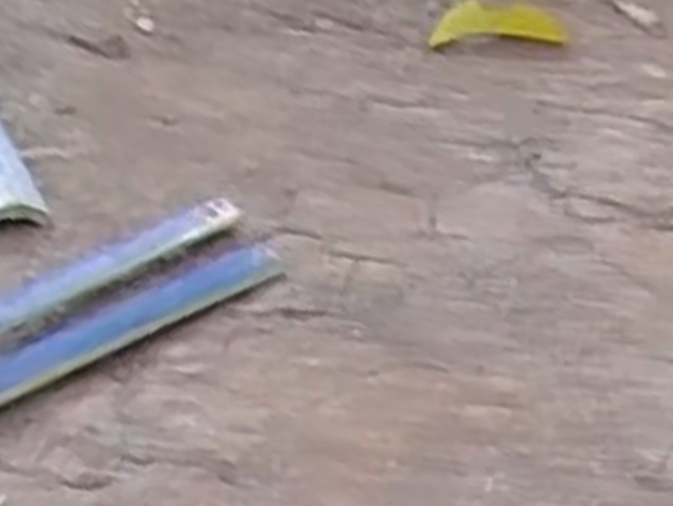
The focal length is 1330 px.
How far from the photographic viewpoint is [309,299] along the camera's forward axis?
755 millimetres

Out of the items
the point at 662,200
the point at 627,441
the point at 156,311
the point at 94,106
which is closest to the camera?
the point at 627,441

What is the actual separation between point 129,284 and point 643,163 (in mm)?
339

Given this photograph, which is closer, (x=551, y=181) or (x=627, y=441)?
(x=627, y=441)

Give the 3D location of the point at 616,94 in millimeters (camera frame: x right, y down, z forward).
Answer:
(202, -114, 953)

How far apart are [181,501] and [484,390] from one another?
6.44 inches

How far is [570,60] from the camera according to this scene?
1.007 meters

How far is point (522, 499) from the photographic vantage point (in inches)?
24.93

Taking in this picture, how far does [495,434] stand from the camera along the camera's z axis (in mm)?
665

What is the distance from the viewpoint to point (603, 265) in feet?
2.516

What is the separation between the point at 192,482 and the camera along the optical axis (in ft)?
2.144

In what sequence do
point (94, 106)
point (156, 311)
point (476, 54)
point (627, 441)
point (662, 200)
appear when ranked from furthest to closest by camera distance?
point (476, 54)
point (94, 106)
point (662, 200)
point (156, 311)
point (627, 441)

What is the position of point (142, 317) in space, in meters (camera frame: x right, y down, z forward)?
(-0.106, 0.035, 0.740)

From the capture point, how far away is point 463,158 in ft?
2.877

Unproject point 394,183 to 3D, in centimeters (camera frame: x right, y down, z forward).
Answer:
(3.7, -4.5, 85.2)

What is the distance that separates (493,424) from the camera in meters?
0.669

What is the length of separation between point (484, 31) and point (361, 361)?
39.5cm

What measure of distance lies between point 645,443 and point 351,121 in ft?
1.163

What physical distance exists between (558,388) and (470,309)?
0.271 ft

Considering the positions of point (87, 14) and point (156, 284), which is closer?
point (156, 284)

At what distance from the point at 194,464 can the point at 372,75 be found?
0.412m

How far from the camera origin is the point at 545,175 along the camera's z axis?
0.849 m

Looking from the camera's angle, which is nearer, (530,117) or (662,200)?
(662,200)
